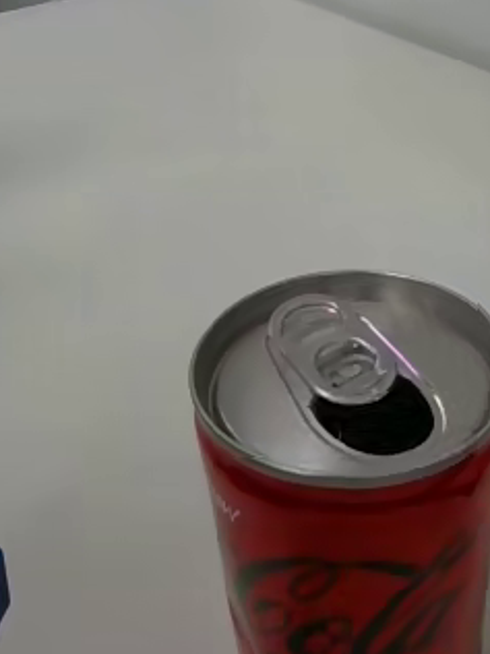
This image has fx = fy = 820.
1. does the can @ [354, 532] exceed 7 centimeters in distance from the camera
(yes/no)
yes
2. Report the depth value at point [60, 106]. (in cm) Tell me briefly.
Point [60, 106] appears at a camera distance of 52.4 centimeters.
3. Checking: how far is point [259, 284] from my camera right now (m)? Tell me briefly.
The camera is separated from point [259, 284] by 0.341 meters.
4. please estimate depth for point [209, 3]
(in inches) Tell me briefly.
Measured from the camera, point [209, 3] is 27.2 inches away.
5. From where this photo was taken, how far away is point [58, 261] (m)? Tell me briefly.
The estimated depth of point [58, 261] from the camera is 0.369 meters.
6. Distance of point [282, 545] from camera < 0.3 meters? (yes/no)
yes
